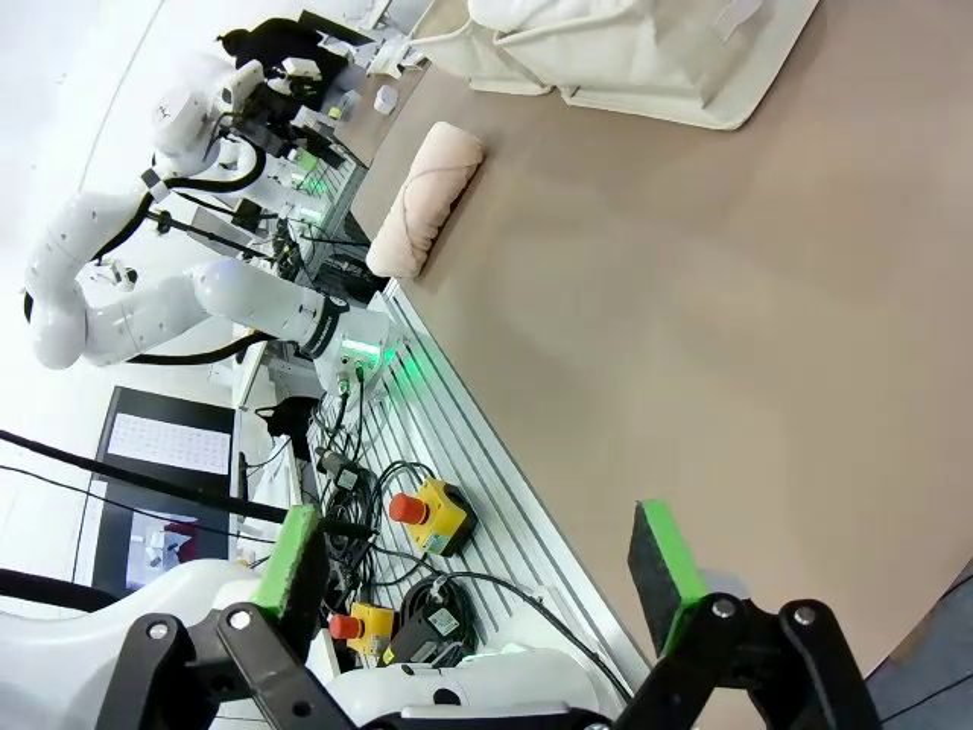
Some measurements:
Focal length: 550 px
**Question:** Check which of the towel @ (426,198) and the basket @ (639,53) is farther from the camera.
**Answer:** the towel

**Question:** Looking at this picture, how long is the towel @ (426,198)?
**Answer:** around 21.9 cm

